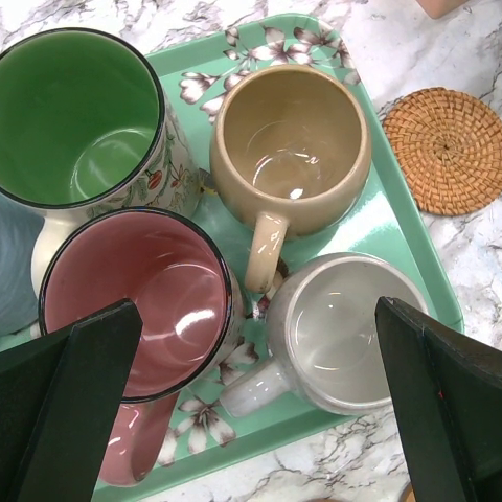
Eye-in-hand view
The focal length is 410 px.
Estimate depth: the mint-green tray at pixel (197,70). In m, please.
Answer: 0.335 m.
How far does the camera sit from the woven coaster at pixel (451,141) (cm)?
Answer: 32.3 cm.
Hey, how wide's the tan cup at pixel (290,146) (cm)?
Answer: 9.2 cm.
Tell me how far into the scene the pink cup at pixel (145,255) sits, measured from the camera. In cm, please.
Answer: 25.9 cm.
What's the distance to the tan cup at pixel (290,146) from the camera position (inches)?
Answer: 11.9 in.
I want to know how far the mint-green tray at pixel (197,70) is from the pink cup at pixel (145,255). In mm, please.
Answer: 171 mm.
